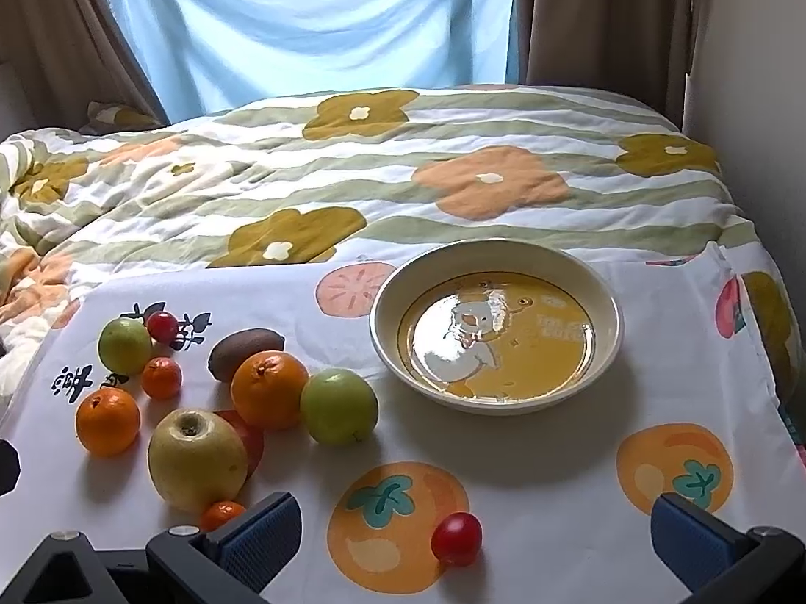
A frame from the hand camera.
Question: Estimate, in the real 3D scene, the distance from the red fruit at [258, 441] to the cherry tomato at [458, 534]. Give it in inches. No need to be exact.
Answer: Approximately 7 in.

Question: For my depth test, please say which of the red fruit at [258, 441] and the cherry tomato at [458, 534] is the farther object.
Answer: The red fruit.

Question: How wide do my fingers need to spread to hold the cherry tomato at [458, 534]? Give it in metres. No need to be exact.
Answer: Approximately 0.03 m.

